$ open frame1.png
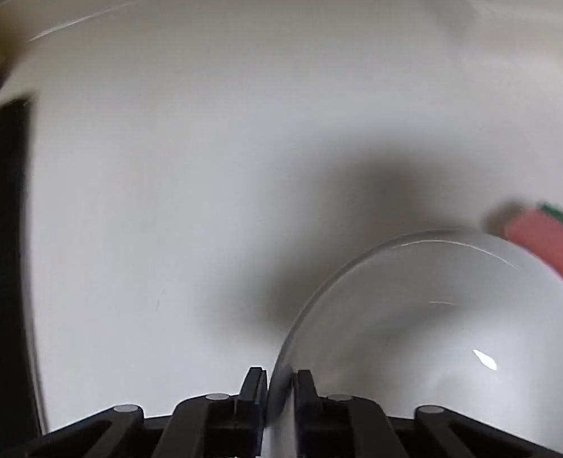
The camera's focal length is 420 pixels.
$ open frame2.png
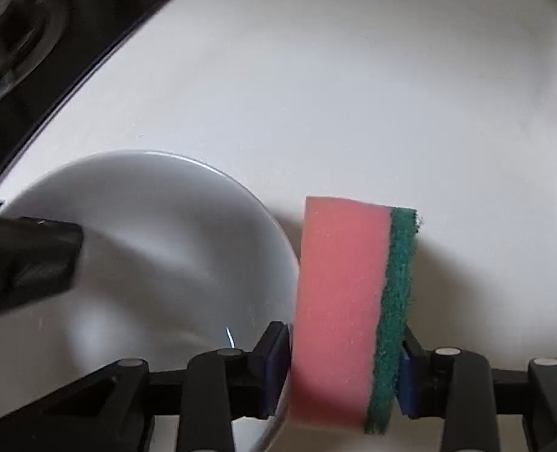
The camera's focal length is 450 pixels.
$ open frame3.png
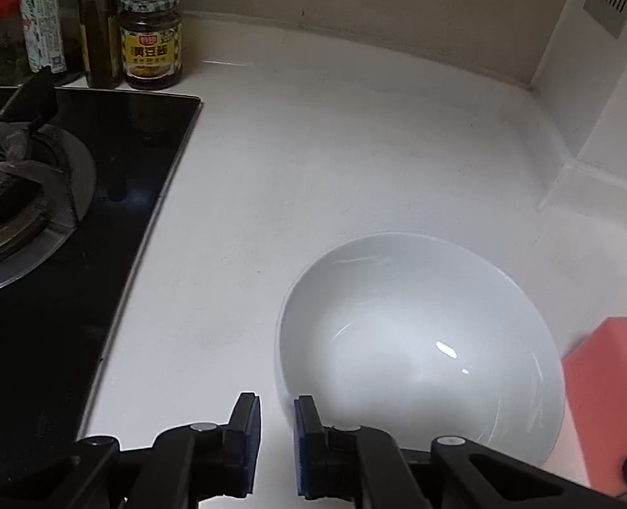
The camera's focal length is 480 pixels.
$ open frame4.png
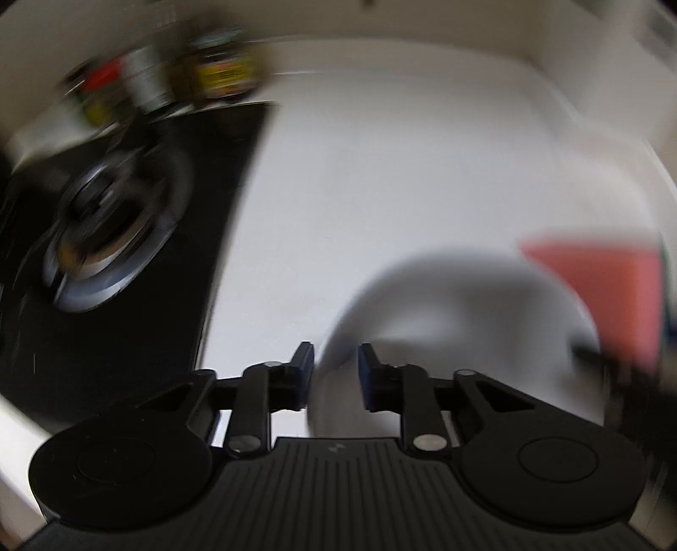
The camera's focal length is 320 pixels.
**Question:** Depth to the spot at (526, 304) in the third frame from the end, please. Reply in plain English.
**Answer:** The distance from the camera to the spot at (526, 304) in the third frame from the end is 242 mm.

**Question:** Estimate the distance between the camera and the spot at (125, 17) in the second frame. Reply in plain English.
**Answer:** The photo places the spot at (125, 17) in the second frame at a depth of 370 mm.

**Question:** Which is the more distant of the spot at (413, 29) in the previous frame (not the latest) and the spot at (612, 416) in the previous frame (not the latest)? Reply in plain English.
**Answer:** For the spot at (413, 29) in the previous frame (not the latest) versus the spot at (612, 416) in the previous frame (not the latest), the deeper object is the spot at (413, 29) in the previous frame (not the latest).

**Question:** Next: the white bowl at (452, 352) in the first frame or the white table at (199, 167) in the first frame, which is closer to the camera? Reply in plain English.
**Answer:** In the comparison between the white bowl at (452, 352) in the first frame and the white table at (199, 167) in the first frame, the closer to the camera is the white bowl.

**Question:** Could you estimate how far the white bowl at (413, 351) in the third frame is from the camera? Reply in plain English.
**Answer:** The distance from the camera to the white bowl at (413, 351) in the third frame is 289 mm.

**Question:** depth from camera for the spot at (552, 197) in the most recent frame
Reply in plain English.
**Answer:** The spot at (552, 197) in the most recent frame sits 266 mm from the camera.

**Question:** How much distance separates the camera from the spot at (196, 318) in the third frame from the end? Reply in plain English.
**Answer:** The distance between the camera and the spot at (196, 318) in the third frame from the end comes out to 228 mm.

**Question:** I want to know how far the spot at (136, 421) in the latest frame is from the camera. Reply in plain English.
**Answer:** In camera coordinates, the spot at (136, 421) in the latest frame has a depth of 60 mm.

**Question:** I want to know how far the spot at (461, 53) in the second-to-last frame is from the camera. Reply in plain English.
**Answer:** The camera sees the spot at (461, 53) in the second-to-last frame at a depth of 489 mm.

